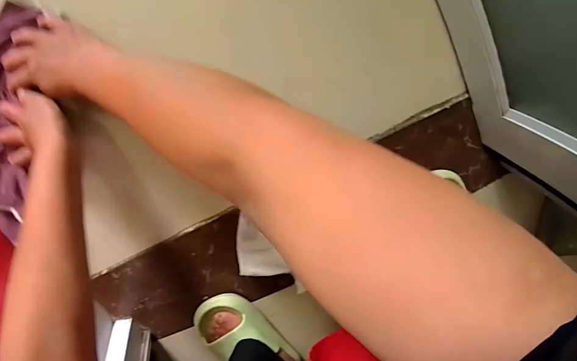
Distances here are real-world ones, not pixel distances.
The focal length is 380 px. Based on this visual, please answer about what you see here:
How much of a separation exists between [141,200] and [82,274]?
0.22m

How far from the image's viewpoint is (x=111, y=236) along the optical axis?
506 mm

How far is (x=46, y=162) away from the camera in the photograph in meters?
0.30

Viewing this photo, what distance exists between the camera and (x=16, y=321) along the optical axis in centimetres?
21.2

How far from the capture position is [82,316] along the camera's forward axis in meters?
0.26

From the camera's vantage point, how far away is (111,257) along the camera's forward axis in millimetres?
519

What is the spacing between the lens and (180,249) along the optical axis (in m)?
0.53

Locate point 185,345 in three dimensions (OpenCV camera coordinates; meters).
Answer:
(-0.176, 0.289, 0.595)

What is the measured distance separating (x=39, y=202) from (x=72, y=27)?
0.679 feet

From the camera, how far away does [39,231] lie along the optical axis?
10.43 inches

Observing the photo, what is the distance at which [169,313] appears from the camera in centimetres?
57.1

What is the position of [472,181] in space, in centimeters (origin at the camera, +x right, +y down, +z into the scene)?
(31.4, -0.3, 58.5)

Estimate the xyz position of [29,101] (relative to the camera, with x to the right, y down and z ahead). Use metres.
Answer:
(-0.286, -0.096, 0.342)

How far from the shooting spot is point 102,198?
481mm
